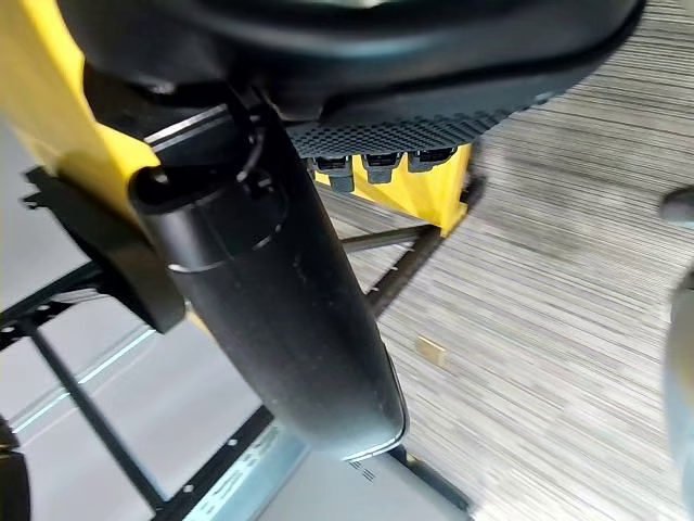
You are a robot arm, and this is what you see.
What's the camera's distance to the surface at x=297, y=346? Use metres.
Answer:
0.076 metres
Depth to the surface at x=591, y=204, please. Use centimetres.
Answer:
62.4 centimetres
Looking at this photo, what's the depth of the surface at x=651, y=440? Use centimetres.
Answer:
83.0 centimetres
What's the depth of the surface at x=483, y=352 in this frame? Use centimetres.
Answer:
104.3 centimetres
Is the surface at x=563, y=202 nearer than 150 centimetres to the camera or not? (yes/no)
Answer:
yes
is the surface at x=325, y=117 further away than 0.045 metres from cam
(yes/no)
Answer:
yes
